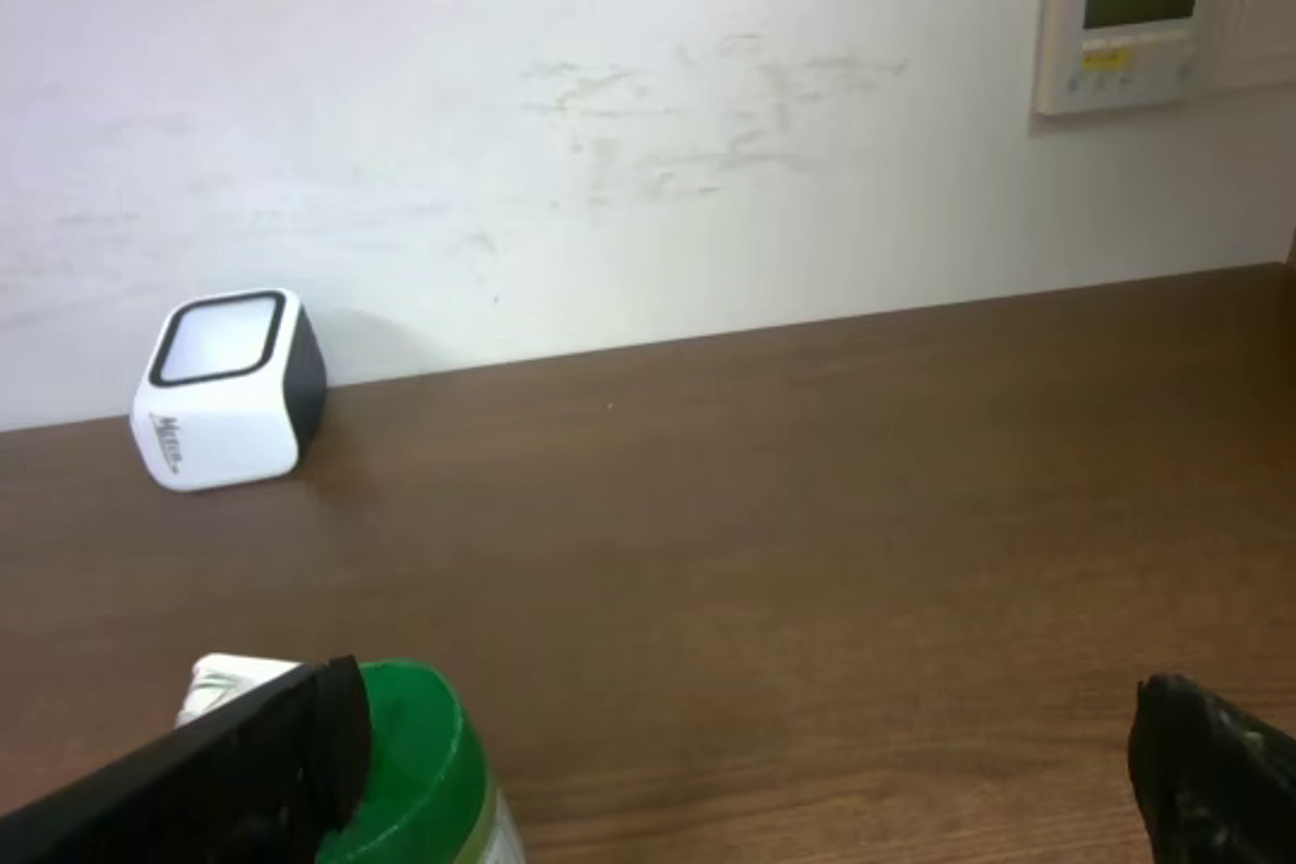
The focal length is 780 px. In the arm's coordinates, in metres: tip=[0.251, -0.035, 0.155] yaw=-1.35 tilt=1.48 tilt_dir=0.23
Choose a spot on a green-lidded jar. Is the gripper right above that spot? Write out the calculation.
Green-lidded jar: pixel (430, 819)
Where the gripper would land: below the image
Offset right in the image ≈ -0.083 m
Offset up in the image ≈ 0.051 m
Image right, in the arm's axes = (cos(yaw), sin(yaw)) = (cos(-1.35), sin(-1.35)) = (0.219, -0.976)
Image up, in the arm's axes = (-sin(yaw), cos(yaw)) = (0.976, 0.219)
Move = offset right × image right + offset up × image up = -0.083 × (0.219, -0.976) + 0.051 × (0.976, 0.219) = (0.032, 0.092) m
Goal = tip + move = (0.251, -0.035) + (0.032, 0.092) = (0.283, 0.057) m
Distance to move = √(0.032² + 0.092²) = 0.097 m
Lined up (within 0.02 m)? 0.097 ≥ 0.02, so no
